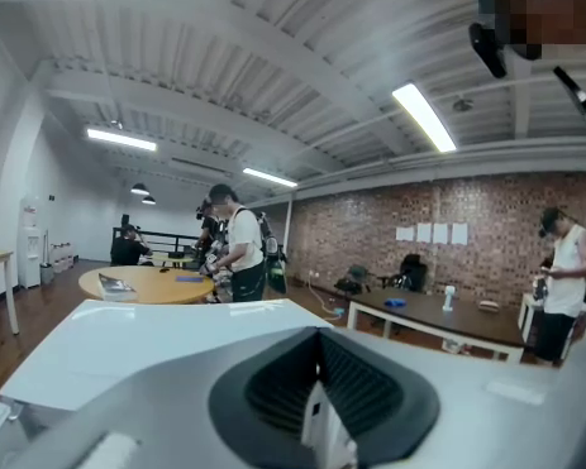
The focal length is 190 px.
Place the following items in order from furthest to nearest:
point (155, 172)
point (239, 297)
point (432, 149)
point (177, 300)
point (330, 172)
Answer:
1. point (155, 172)
2. point (330, 172)
3. point (432, 149)
4. point (239, 297)
5. point (177, 300)

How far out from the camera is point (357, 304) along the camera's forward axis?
129.4 cm

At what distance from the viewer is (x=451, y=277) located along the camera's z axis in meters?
2.102

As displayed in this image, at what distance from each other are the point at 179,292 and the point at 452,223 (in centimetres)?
320.8

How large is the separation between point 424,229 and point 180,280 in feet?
10.229

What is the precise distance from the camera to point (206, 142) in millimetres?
3507

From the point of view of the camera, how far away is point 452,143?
1489 mm

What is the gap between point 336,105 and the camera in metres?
2.159

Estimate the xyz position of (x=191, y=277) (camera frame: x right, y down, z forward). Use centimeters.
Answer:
(-84.6, 35.4, 149.5)

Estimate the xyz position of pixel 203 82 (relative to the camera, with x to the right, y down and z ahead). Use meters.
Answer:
(-1.140, -1.854, 1.900)

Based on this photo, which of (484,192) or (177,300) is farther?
(484,192)

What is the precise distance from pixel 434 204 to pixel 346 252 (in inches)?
73.55

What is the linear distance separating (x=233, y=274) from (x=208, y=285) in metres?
0.296

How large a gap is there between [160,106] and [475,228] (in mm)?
4454

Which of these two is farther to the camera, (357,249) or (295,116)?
(357,249)

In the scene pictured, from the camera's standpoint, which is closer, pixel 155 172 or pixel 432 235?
pixel 432 235

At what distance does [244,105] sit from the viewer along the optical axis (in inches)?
92.82

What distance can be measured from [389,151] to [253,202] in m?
4.018

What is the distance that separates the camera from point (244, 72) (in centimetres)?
175.1

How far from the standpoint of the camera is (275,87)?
197.5cm

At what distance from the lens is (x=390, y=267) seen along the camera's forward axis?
2.897 m

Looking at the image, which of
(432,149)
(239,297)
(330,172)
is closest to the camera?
(239,297)

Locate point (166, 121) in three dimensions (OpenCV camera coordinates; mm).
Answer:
(-2212, -1924, 2742)
